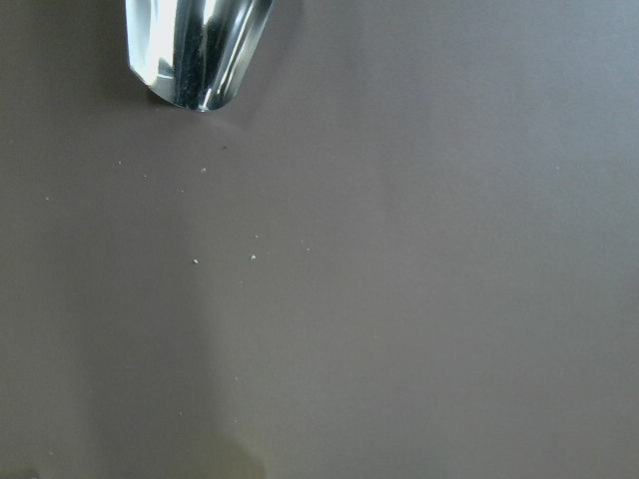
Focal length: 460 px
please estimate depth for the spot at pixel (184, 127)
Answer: 12.2 inches
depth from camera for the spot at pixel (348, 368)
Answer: 12.9 inches
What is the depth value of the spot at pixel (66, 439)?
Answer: 12.7 inches
